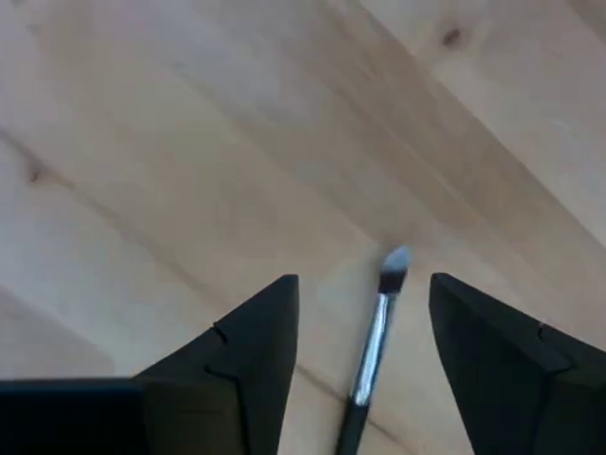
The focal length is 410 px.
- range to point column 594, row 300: 0.120 metres.
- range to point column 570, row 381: 0.053 metres.
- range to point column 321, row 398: 0.146 metres.
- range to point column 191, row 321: 0.140 metres.
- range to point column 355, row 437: 0.145 metres.
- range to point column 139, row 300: 0.139 metres.
